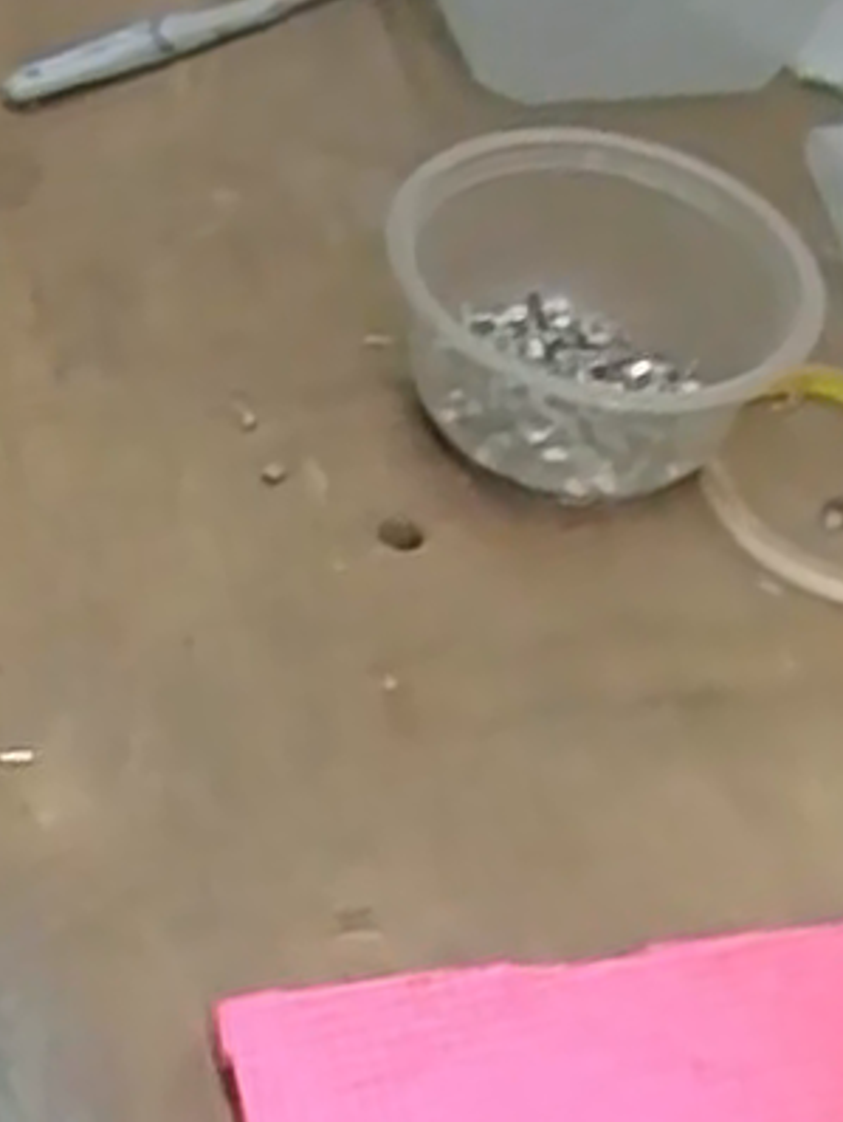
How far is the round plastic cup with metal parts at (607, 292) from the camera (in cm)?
55.1
